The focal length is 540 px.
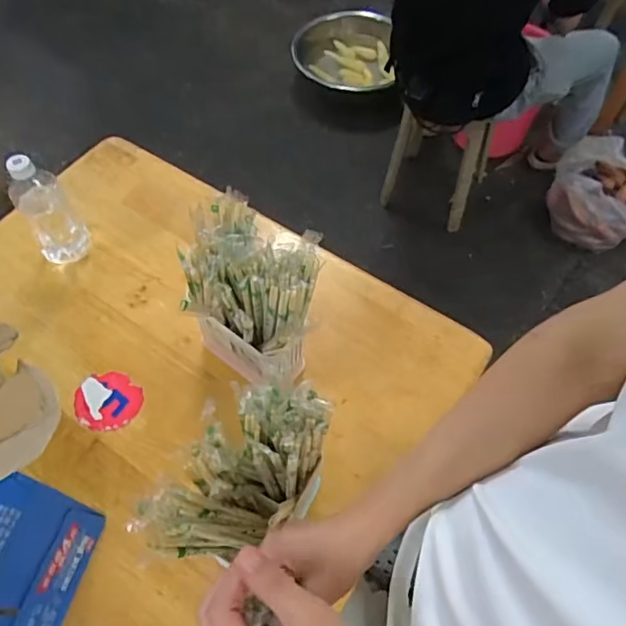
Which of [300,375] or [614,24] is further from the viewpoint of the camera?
[614,24]

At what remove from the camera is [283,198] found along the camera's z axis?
172.2 cm

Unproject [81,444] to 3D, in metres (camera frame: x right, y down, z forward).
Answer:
(-0.301, 0.171, 0.700)

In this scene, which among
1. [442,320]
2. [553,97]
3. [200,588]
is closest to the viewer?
[200,588]

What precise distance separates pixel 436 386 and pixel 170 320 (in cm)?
39.0

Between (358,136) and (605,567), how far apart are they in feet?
5.619

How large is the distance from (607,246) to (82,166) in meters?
1.498

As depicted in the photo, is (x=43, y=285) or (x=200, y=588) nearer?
(x=200, y=588)

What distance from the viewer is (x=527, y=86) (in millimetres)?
1356

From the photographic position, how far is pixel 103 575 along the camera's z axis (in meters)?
0.621

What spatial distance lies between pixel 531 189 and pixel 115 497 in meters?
1.659

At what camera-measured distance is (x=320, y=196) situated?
175.0 centimetres

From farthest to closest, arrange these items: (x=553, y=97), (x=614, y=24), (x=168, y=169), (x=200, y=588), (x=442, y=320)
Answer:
1. (x=614, y=24)
2. (x=553, y=97)
3. (x=168, y=169)
4. (x=442, y=320)
5. (x=200, y=588)

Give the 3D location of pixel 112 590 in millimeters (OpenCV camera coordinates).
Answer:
(-228, 316, 613)

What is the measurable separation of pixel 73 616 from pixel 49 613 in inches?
1.47

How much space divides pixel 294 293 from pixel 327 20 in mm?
1835

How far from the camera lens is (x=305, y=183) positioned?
1.746m

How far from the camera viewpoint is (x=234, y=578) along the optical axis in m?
0.356

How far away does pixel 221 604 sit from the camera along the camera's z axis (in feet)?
1.146

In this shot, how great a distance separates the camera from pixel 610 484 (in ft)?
0.905

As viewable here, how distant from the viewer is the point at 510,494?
0.373 m

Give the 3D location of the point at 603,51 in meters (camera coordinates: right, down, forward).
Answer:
(0.742, -0.668, 1.407)

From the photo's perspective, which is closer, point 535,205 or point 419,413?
point 419,413
